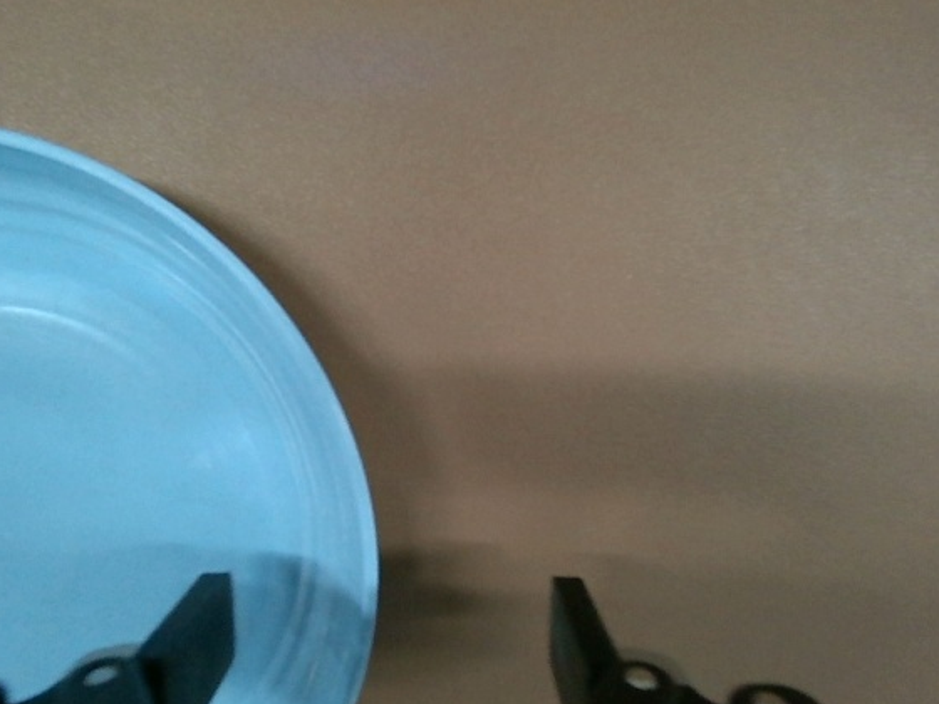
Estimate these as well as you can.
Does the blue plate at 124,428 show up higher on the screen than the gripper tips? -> Yes.
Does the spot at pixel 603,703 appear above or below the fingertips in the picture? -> The spot at pixel 603,703 appears below the fingertips in the picture.
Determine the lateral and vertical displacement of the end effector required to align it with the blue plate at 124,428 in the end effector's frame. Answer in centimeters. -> In the end effector's frame, pointing the fingers straight at the blue plate at 124,428 calls for a shift of 7.0 centimeters to the left and 4.3 centimeters up.
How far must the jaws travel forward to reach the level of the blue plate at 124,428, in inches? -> About 0.3 inches.
